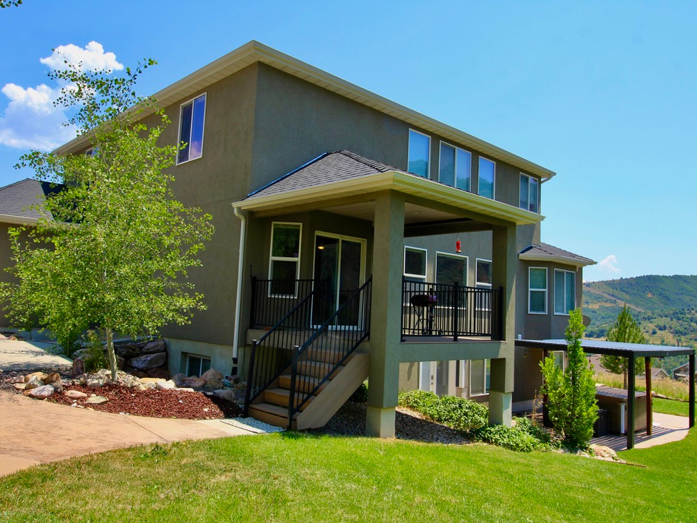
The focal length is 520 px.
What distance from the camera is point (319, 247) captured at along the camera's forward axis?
443 inches

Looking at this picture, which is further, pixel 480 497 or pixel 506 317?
pixel 506 317

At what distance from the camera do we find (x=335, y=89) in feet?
39.9

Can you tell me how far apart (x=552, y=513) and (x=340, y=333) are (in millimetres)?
4731

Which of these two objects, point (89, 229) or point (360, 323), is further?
point (360, 323)

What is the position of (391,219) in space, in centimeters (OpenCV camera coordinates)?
(66, -64, 805)

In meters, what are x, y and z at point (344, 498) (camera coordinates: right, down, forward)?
(-0.04, 2.15, 4.74)

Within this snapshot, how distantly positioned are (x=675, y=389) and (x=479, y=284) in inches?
488

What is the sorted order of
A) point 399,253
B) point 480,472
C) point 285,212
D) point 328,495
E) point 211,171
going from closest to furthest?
point 328,495 → point 480,472 → point 399,253 → point 285,212 → point 211,171

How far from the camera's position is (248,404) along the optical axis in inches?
322

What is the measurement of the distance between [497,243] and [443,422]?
12.8 ft

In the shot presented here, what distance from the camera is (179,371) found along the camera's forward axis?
12.0 m

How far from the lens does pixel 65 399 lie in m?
7.55

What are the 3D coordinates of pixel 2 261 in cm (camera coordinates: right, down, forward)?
(-975, 1, 1447)

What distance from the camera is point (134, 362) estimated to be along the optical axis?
460 inches

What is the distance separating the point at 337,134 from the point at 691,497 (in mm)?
9534

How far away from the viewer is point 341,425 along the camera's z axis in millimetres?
8821

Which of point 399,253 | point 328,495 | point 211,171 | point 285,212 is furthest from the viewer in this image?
point 211,171

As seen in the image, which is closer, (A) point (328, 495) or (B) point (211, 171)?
(A) point (328, 495)

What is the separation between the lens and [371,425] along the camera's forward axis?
26.4ft

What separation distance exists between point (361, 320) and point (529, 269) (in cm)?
853

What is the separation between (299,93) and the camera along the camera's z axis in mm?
11529

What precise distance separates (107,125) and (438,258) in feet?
30.1
